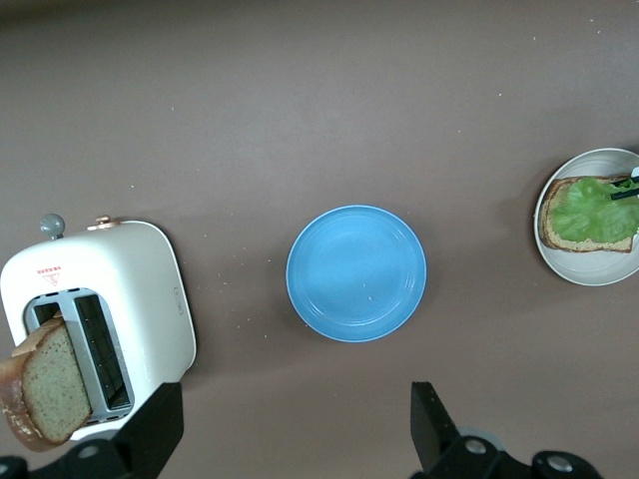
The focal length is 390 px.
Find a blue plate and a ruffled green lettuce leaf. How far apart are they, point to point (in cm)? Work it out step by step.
Blue plate: pixel (355, 268), depth: about 55.9 cm
Ruffled green lettuce leaf: pixel (586, 215), depth: about 53.5 cm
Difference across the image: about 32.9 cm
Depth difference = 55.9 - 53.5 = 2.4 cm
Total distance = sqrt(difference across the image^2 + depth difference^2) = sqrt(32.9^2 + 2.4^2) = 33.0 cm
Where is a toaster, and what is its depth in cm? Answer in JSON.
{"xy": [112, 279], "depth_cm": 39.4}
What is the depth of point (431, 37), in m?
0.52
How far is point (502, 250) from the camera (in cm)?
57.2
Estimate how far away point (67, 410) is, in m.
0.38
